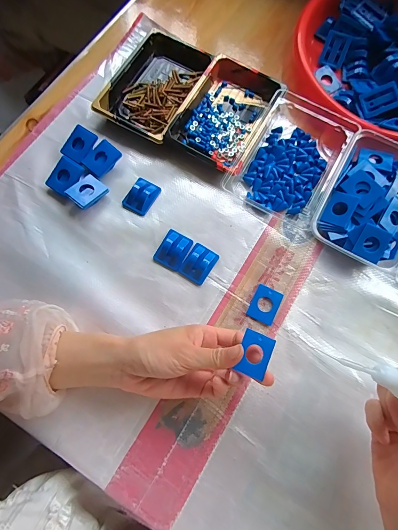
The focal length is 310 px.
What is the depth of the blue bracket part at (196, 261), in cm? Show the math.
Edge pixels: (208, 249), (188, 280)
Physical span ≈ 4.5 cm
Span in the image = √((208 − 188)² + (280 − 249)²) = 37 px
Distance = focal length × physical span ÷ span in the image = 310 × 4.5 ÷ 37 = 37.7 cm
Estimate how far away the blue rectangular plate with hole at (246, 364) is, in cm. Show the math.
Edge pixels: (261, 333), (246, 376)
Physical span ≈ 4.3 cm
Span in the image = √((261 − 246)² + (376 − 333)²) = 46 px
Distance = focal length × physical span ÷ span in the image = 310 × 4.3 ÷ 46 = 29.0 cm
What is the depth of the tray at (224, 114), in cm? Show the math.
Edge pixels: (250, 69), (196, 154)
Physical span ≈ 13.7 cm
Span in the image = √((250 − 196)² + (154 − 69)²) = 101 px
Distance = focal length × physical span ÷ span in the image = 310 × 13.7 ÷ 101 = 42.0 cm
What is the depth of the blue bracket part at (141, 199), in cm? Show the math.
Edge pixels: (151, 182), (131, 212)
Physical span ≈ 4.5 cm
Span in the image = √((151 − 131)² + (212 − 182)²) = 36 px
Distance = focal length × physical span ÷ span in the image = 310 × 4.5 ÷ 36 = 38.8 cm
